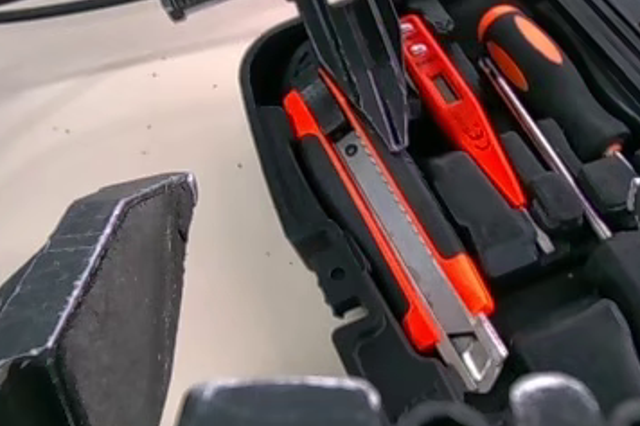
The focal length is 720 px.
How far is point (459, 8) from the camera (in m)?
0.32
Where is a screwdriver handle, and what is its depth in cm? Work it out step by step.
Location: (533, 63)
Edge pixels: (527, 101), (571, 64)
Apparent span = √((571 - 527)² + (101 - 64)²) = 57 px
Real span ≈ 2.2 cm
Distance from the camera = focal length × real span / apparent span = 720 × 2.2 / 57 = 27.8 cm
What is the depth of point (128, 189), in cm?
8.6
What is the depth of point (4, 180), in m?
0.30
